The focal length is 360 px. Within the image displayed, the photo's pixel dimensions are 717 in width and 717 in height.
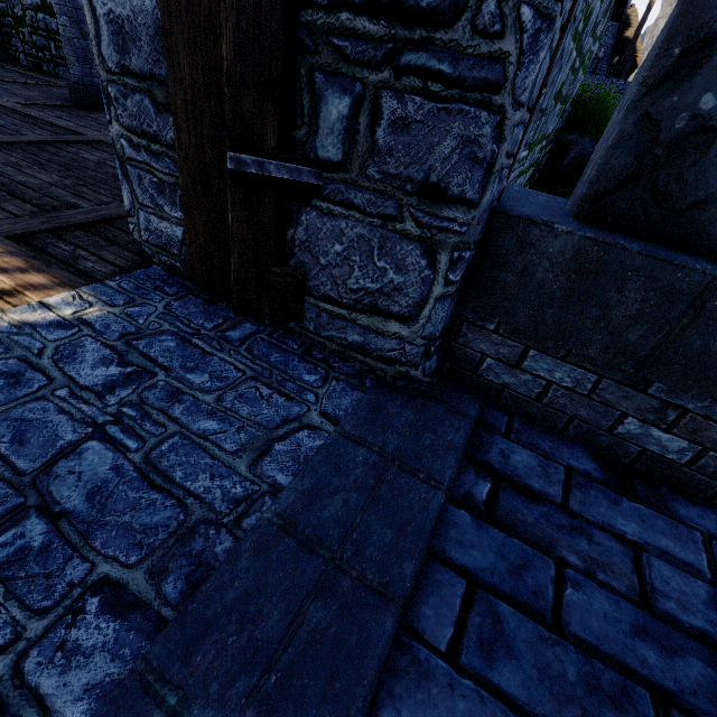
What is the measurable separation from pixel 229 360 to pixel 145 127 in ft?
4.75

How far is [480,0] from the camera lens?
1.17 meters

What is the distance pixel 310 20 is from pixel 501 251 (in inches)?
49.9

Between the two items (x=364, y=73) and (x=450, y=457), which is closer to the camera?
(x=364, y=73)

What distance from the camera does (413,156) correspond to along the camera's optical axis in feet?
4.86

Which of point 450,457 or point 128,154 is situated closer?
point 450,457

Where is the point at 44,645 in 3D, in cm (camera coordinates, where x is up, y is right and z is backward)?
(-79, -86, -99)

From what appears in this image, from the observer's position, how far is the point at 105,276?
2.59 metres

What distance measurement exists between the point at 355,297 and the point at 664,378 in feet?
5.10

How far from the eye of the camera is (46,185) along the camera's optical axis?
3781 mm

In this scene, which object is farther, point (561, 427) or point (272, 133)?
point (561, 427)

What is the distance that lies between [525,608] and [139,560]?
4.50 feet

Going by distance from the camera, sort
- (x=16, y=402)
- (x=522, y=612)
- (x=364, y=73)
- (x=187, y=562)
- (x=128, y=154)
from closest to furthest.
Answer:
(x=187, y=562) < (x=522, y=612) < (x=364, y=73) < (x=16, y=402) < (x=128, y=154)

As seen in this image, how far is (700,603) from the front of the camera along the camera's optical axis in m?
1.43

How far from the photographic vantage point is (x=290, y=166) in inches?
66.5

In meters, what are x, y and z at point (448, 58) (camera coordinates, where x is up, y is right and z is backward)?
(1.07, 0.32, -1.28)

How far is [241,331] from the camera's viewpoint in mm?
2287

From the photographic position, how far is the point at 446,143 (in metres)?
1.41

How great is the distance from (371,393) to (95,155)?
5.70m

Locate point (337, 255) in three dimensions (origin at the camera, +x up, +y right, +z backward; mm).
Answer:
(537, -109, -1879)

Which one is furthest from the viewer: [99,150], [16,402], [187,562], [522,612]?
[99,150]

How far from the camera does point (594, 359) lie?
183 cm

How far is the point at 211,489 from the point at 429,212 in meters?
1.47
